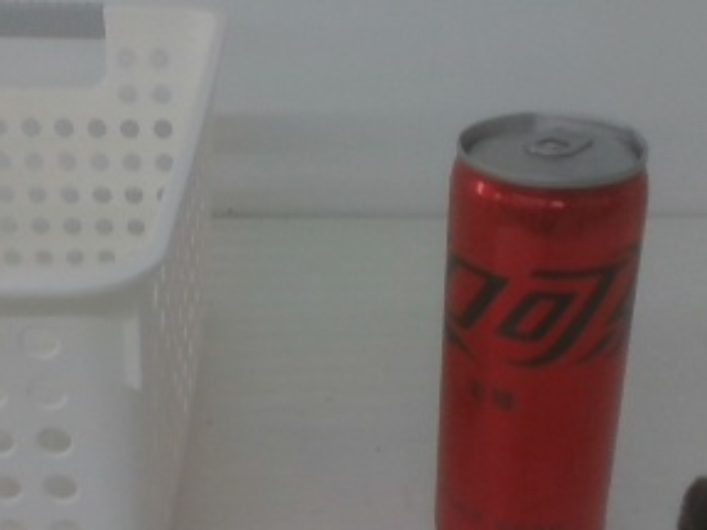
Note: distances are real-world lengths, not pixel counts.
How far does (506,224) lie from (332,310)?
0.809ft

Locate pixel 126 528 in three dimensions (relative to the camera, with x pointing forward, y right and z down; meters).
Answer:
(0.300, -0.062, 0.072)

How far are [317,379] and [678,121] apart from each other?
0.270m

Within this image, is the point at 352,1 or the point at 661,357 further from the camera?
the point at 352,1

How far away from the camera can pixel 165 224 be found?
0.265 meters

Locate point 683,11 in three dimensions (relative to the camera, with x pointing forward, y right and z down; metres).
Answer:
(0.584, 0.170, -0.131)

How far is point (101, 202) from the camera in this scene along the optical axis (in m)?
0.508

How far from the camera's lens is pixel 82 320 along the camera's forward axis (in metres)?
0.255

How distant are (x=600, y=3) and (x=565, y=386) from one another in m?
0.326

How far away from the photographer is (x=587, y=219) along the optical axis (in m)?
0.286

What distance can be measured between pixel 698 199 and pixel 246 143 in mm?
256

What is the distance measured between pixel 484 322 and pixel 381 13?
31.1 centimetres

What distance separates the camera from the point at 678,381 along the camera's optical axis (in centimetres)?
47.8

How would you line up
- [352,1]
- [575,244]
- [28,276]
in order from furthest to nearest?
[352,1]
[575,244]
[28,276]

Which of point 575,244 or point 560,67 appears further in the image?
point 560,67

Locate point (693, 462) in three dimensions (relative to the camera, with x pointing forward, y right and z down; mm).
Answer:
(426, 129, 75)

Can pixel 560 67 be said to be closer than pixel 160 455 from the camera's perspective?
No

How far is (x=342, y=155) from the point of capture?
617 mm

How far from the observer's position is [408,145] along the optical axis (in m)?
0.615

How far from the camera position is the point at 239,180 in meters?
0.621

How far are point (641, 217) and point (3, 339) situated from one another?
0.548 ft

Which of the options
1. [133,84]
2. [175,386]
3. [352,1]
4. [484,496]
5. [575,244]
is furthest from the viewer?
[352,1]

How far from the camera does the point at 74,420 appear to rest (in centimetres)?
27.3
